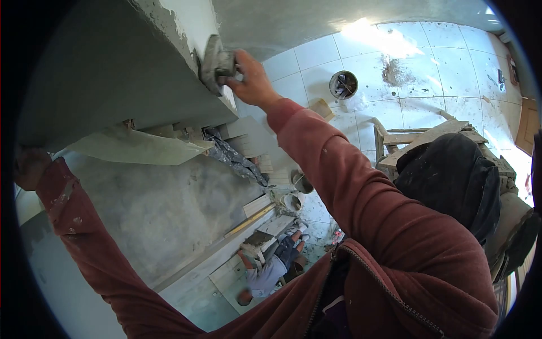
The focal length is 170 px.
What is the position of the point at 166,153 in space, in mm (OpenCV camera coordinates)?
(-429, -75, 552)

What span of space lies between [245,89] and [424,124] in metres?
1.72

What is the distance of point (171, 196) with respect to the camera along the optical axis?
172.7cm

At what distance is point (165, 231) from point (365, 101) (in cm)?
260.2

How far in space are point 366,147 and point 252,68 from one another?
1.69 m

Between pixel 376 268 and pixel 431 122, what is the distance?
70.45 inches

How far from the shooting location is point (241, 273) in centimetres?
242.0

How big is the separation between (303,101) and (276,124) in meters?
1.79

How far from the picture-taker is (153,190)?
1583 mm

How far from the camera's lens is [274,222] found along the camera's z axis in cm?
260.9

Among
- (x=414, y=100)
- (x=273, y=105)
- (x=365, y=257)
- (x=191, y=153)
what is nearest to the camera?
(x=365, y=257)

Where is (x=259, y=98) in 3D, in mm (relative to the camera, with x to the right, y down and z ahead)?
(-35, -128, 275)

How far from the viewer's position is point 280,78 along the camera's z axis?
6.495 ft

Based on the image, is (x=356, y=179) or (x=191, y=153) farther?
(x=191, y=153)

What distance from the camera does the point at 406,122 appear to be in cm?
129.3

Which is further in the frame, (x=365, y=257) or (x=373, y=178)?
(x=373, y=178)

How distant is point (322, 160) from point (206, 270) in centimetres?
232.1

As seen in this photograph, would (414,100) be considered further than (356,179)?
Yes

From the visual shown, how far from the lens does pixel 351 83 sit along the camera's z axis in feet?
4.65

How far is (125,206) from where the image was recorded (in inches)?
51.95

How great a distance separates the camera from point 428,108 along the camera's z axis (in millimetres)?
1095

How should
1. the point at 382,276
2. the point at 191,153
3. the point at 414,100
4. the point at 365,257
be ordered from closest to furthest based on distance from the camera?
the point at 382,276 < the point at 365,257 < the point at 191,153 < the point at 414,100

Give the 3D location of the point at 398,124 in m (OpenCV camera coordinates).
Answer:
(1.139, -0.473, 1.331)
